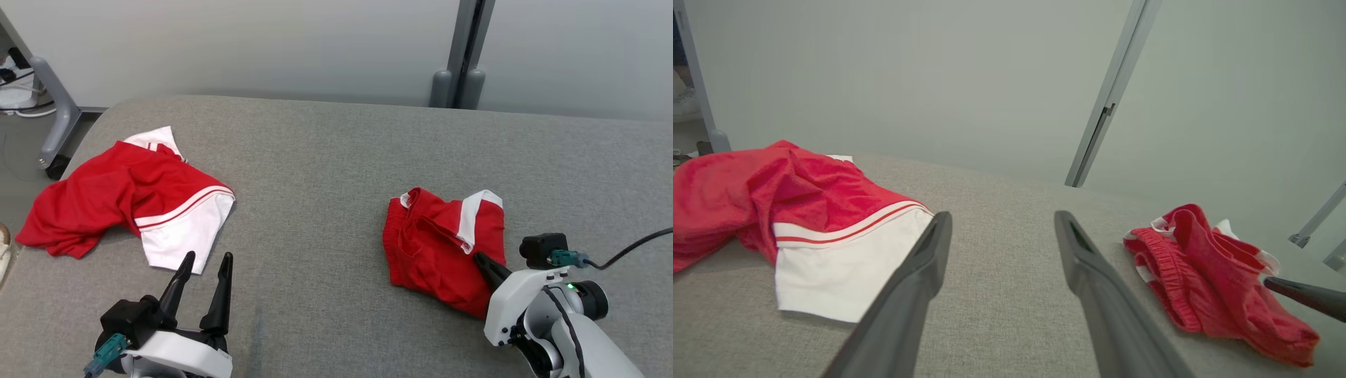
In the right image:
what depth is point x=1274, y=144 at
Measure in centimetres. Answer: The camera is separated from point x=1274, y=144 by 78 cm.
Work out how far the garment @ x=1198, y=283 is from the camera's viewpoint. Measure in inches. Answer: Measured from the camera, the garment @ x=1198, y=283 is 9 in away.
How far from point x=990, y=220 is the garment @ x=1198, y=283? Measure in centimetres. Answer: The segment joining the garment @ x=1198, y=283 and point x=990, y=220 has a length of 22 cm.
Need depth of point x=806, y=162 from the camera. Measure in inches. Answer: Measured from the camera, point x=806, y=162 is 10 in away.
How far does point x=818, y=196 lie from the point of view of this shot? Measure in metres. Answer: Looking through the camera, point x=818, y=196 is about 0.22 m away.
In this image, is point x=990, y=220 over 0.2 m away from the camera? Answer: yes
